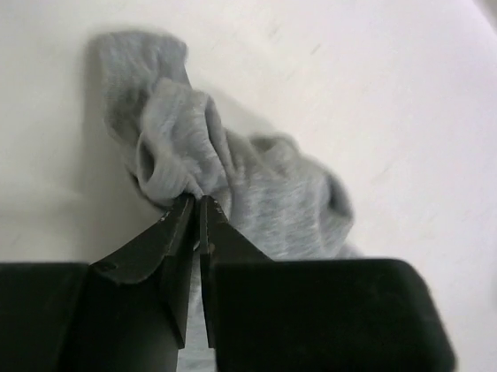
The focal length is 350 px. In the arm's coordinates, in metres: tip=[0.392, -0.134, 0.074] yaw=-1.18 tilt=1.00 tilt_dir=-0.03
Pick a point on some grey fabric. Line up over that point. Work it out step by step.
Grey fabric: pixel (188, 147)
Spot straight below the gripper: (146, 194)
Gap right in the image ~ 0.000 m
Gap up in the image ~ 0.025 m
Image right, in the arm's axes = (cos(yaw), sin(yaw)) = (cos(-1.18), sin(-1.18)) = (0.381, -0.925)
Image up, in the arm's axes = (-sin(yaw), cos(yaw)) = (0.925, 0.381)
Move = gap right * image right + gap up * image up = 0.000 * (0.381, -0.925) + 0.025 * (0.925, 0.381) = (0.023, 0.010) m
Goal = tip + move = (0.392, -0.134) + (0.023, 0.010) = (0.415, -0.124) m
Length of the move = sqrt(0.023**2 + 0.010**2) = 0.025 m
Lined up to begin with (within 0.02 m)? 0.025 >= 0.02, so no
